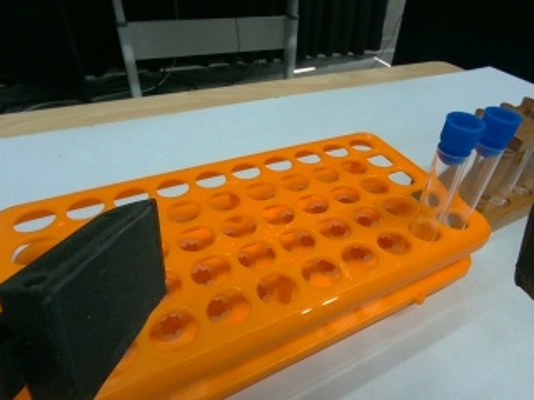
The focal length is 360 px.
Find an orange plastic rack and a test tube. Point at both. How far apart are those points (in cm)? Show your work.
Orange plastic rack: pixel (299, 262), depth ≈ 17.2 cm
Test tube: pixel (463, 127), depth ≈ 15.8 cm
Gap in the image plane ≈ 9.4 cm
Depth gap = 17.2 − 15.8 = 1.4 cm
Straight-line distance = √(gap in the image plane² + depth gap²) = √(9.4² + 1.4²) = 9.5 cm
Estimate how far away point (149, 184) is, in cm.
20.8
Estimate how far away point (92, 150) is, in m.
0.32
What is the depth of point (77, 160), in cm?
30.2
